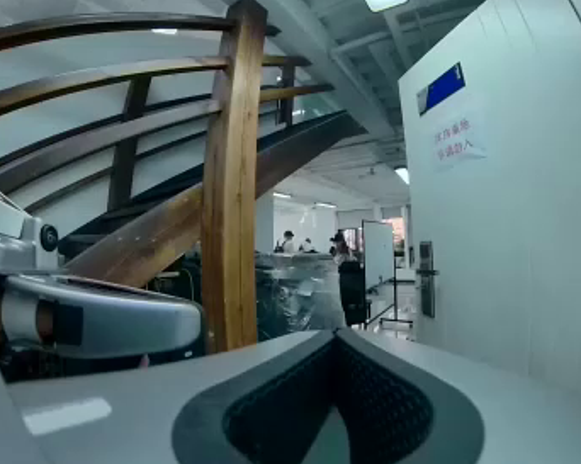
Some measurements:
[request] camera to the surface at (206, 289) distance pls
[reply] ~38.8 inches.
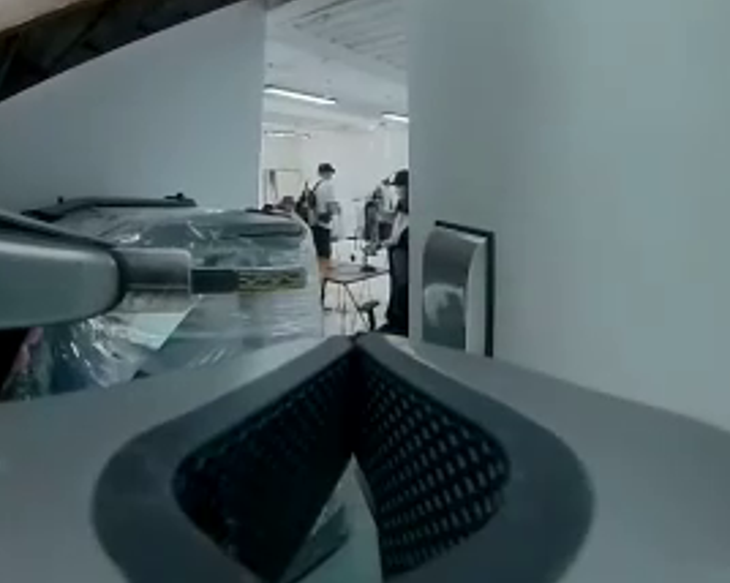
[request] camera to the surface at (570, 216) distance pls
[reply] ~7.4 inches.
